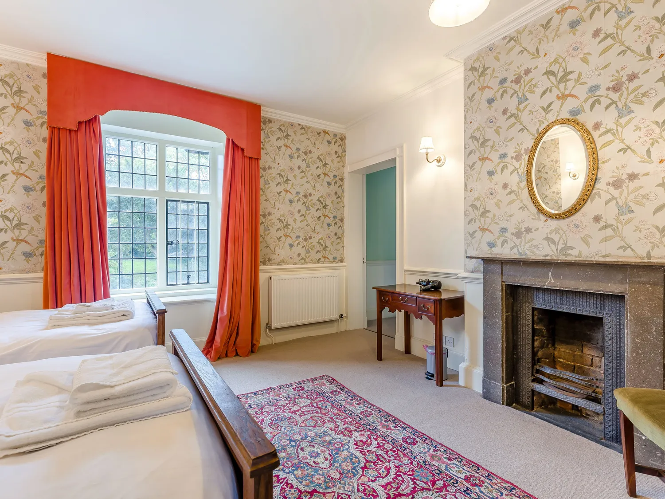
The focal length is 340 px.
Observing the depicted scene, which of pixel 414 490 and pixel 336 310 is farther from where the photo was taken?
pixel 336 310

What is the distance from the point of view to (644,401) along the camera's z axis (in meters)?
1.41

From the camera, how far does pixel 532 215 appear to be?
2.32 meters

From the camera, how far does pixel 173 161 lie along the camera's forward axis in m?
3.86

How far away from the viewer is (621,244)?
1919 millimetres

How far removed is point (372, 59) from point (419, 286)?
213 centimetres

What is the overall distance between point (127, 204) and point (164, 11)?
2.01 meters

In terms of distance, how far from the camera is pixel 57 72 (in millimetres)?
2773

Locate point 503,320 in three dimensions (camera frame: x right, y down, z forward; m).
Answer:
(1.21, 0.50, 2.40)

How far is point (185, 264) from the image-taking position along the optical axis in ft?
12.8

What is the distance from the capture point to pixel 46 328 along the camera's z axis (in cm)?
202

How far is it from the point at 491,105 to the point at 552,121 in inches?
19.7

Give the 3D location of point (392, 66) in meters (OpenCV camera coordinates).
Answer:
(0.53, -1.63, 3.00)

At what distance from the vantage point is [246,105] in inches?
145

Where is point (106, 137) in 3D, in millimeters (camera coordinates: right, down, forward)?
(-2330, -1152, 3486)

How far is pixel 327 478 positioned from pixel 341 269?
9.84 ft

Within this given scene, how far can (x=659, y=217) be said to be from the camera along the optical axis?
5.84 ft

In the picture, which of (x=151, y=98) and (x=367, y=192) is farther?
(x=367, y=192)

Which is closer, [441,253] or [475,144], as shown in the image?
[475,144]

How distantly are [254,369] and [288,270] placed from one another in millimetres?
1331

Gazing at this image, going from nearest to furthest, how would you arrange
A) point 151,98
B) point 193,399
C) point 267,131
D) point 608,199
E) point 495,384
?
point 193,399
point 608,199
point 495,384
point 151,98
point 267,131

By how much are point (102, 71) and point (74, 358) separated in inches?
104

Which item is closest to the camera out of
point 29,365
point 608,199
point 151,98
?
point 29,365
